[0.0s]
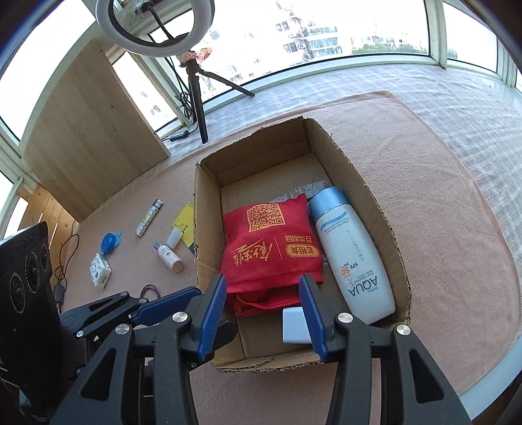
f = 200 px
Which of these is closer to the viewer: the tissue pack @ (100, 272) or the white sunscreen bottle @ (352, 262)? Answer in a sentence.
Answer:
Depth-wise, of the tissue pack @ (100, 272) and the white sunscreen bottle @ (352, 262), the nearer is the white sunscreen bottle.
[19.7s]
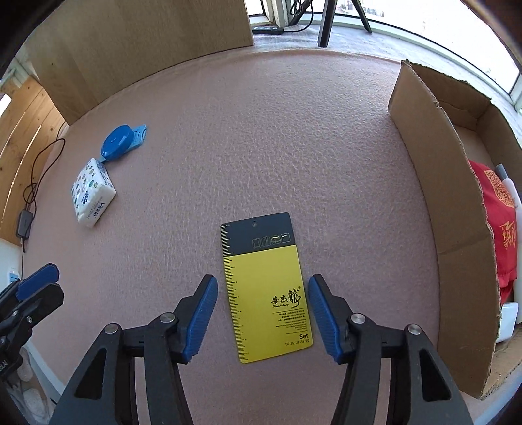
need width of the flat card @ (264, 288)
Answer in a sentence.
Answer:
A gripper closing on the flat card @ (264, 288) needs an opening of about 0.050 meters.
